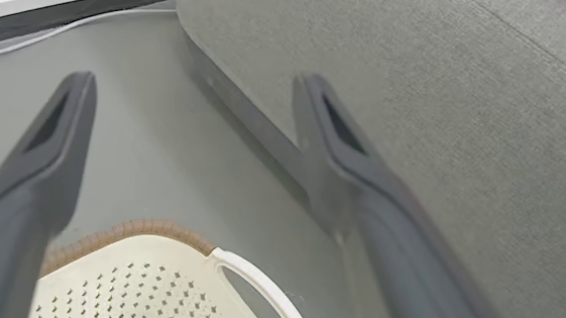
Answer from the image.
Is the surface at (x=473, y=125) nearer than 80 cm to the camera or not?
yes

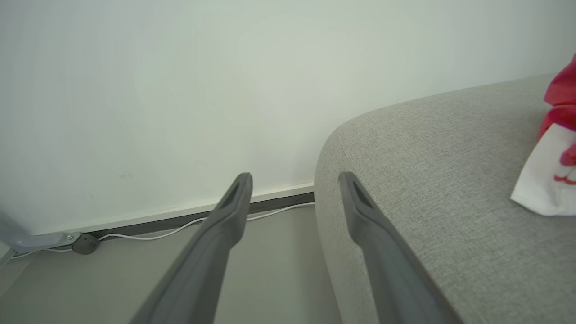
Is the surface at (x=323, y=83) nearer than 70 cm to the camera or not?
yes

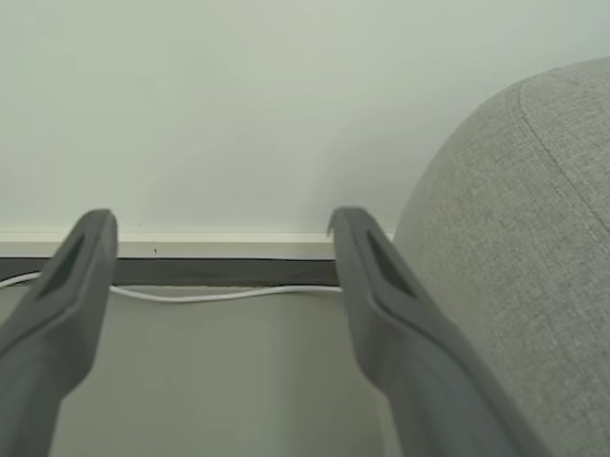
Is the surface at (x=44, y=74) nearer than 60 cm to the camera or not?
yes

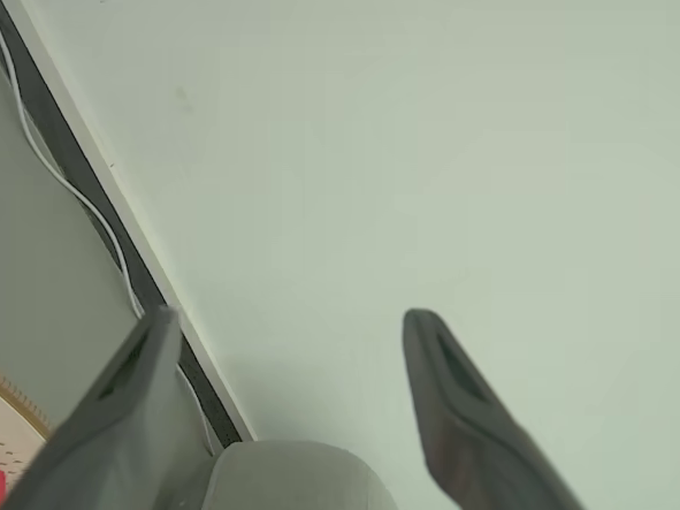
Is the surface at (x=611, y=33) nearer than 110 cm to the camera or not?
yes

